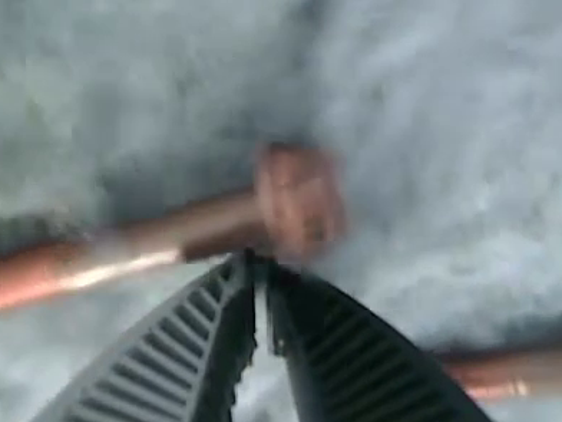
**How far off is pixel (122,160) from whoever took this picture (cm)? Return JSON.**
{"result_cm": 12.8}

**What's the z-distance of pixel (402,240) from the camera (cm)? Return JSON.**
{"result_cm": 13.1}

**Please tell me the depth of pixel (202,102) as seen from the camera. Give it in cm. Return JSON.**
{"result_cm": 12.2}

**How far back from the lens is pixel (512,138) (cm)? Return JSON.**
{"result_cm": 11.9}

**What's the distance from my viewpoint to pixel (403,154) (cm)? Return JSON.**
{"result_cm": 12.2}

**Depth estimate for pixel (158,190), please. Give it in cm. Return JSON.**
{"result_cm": 13.1}

